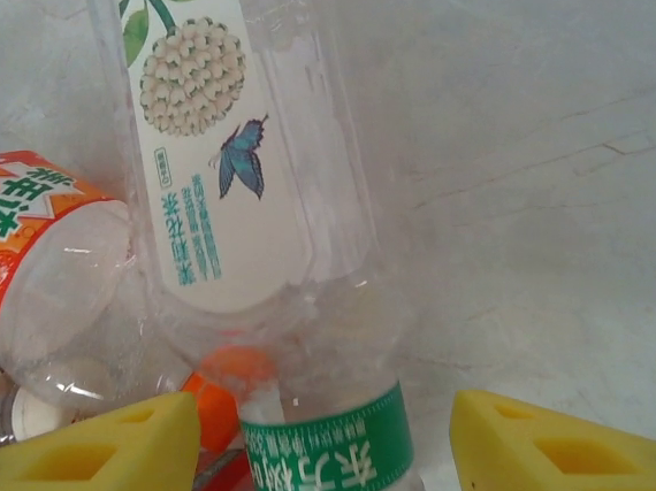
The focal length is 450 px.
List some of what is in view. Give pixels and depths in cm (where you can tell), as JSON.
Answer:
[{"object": "clear white-label bottle", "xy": [241, 174]}, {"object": "orange-label bottle", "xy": [33, 266], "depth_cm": 11.8}]

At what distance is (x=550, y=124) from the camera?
0.118 meters

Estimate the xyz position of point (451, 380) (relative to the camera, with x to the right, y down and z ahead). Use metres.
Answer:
(0.035, 0.038, 0.129)

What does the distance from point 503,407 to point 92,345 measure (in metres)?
0.107

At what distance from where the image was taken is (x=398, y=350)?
0.134 m

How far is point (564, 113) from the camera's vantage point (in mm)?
117

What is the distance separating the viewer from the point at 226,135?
8.3 cm

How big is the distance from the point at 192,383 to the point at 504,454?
82 mm

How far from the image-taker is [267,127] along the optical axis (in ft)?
0.266

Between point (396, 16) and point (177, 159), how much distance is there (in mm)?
82

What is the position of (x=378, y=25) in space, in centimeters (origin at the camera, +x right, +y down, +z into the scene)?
(1.5, -6.4, 13.2)

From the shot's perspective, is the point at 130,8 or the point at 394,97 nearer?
the point at 130,8

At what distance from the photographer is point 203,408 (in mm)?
119

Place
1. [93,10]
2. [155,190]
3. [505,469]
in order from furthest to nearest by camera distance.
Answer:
[93,10]
[155,190]
[505,469]

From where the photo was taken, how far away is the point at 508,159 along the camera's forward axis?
0.122 meters

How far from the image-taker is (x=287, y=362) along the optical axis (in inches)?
3.69

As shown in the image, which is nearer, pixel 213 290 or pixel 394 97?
pixel 213 290

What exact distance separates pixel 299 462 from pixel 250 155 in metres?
0.062
